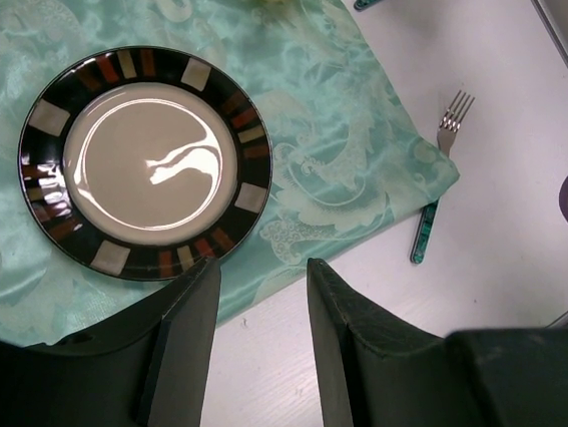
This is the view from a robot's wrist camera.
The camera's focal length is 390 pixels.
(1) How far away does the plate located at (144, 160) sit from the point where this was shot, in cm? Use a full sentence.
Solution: Relative to the camera, the plate located at (144, 160) sits at a depth of 37.0 centimetres.
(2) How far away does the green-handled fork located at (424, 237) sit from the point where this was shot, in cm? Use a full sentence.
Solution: Relative to the camera, the green-handled fork located at (424, 237) sits at a depth of 43.7 centimetres.
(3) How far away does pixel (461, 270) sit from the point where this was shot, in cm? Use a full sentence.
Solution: Relative to the camera, pixel (461, 270) sits at a depth of 44.9 centimetres.
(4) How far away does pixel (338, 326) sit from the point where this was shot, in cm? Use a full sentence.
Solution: Relative to the camera, pixel (338, 326) sits at a depth of 8.1 centimetres.
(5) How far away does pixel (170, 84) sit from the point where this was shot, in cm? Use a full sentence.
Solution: Relative to the camera, pixel (170, 84) sits at a depth of 38.5 centimetres.
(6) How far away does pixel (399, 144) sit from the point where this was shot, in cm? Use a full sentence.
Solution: Relative to the camera, pixel (399, 144) sits at a depth of 45.2 centimetres.
